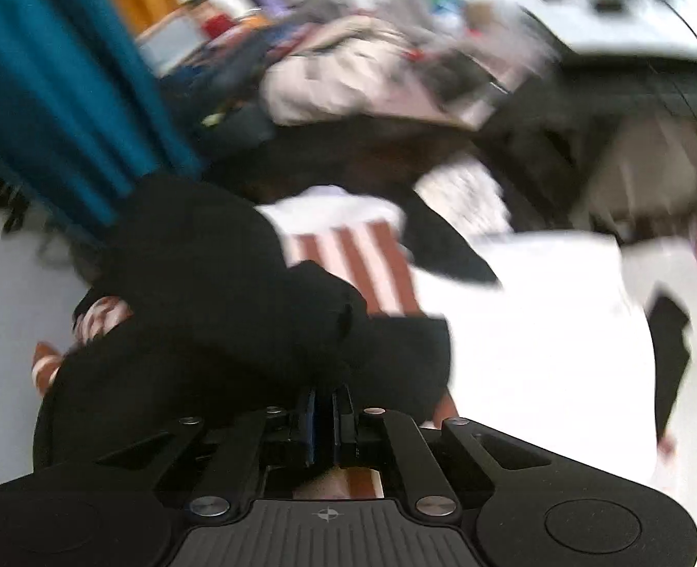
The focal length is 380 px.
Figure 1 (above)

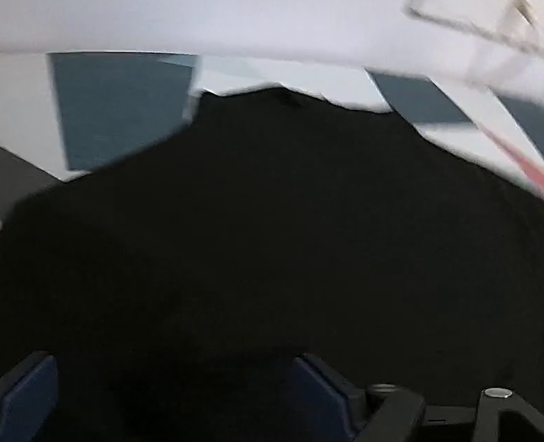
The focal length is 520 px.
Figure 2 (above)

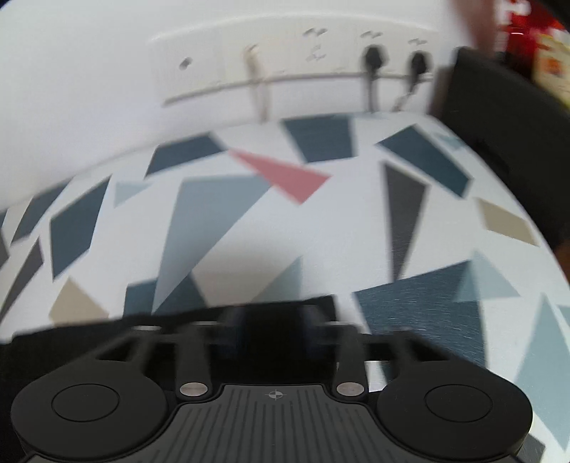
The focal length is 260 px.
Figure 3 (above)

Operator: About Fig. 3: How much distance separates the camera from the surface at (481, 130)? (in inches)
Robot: 10.6 inches
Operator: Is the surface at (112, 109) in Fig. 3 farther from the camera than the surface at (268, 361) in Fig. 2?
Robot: Yes
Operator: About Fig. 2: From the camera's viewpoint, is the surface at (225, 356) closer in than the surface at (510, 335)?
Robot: Yes
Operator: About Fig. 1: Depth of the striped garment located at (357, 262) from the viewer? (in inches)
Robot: 12.0 inches
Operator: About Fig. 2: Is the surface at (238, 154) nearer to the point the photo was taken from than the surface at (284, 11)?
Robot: Yes
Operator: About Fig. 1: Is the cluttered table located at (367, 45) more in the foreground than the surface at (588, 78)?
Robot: No
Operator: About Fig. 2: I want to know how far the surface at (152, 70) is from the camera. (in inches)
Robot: 13.5 inches
